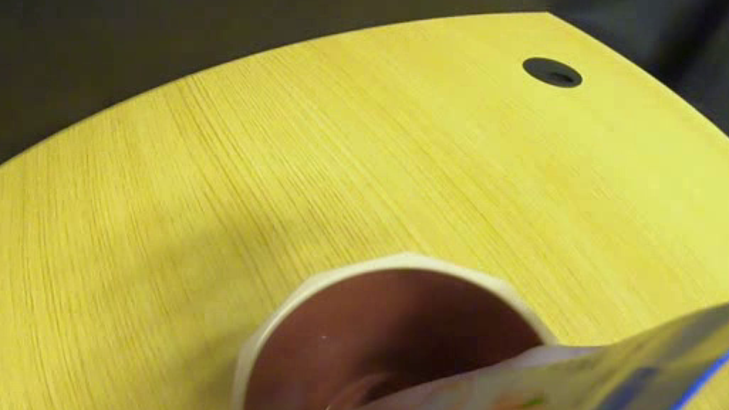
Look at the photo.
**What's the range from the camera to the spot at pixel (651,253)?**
8.5 inches

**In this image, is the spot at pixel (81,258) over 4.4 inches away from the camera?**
yep

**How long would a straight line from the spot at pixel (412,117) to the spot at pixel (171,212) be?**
6.0 inches

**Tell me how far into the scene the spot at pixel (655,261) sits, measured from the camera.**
8.4 inches

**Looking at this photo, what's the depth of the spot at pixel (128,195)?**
9.3 inches

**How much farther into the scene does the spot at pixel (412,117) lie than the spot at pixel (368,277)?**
6.6 inches

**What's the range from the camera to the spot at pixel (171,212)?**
8.9 inches

